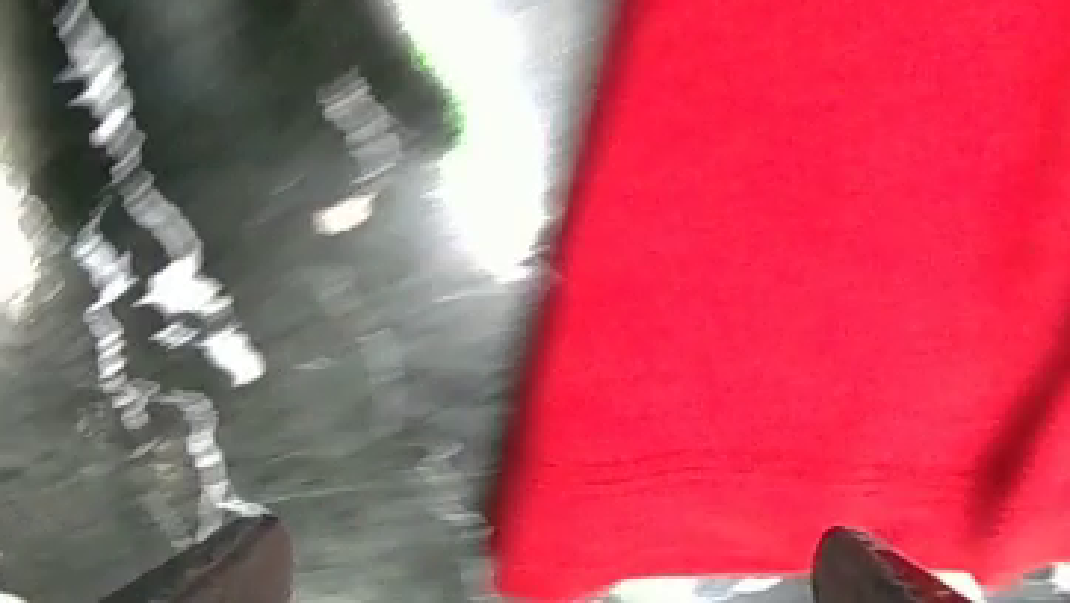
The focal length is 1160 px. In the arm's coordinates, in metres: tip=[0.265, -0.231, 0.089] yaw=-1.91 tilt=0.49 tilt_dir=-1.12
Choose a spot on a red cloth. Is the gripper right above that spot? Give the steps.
Red cloth: pixel (1056, 78)
Spot straight below the gripper: (407, 313)
Gap right in the picture ≈ 0.128 m
Gap up in the picture ≈ 0.037 m
Picture right, in the arm's axes = (cos(yaw), sin(yaw)) = (cos(-1.91), sin(-1.91)) = (-0.333, -0.943)
Picture up, in the arm's axes = (-sin(yaw), cos(yaw)) = (0.943, -0.333)
Move = gap right × picture right + gap up × picture up = 0.128 × (-0.333, -0.943) + 0.037 × (0.943, -0.333) = (-0.008, -0.133) m
Goal = tip + move = (0.265, -0.231) + (-0.008, -0.133) = (0.257, -0.364) m
Length of the move = √((-0.008)² + (-0.133)²) = 0.133 m
Lined up (within 0.02 m)? 0.133 ≥ 0.02, so no
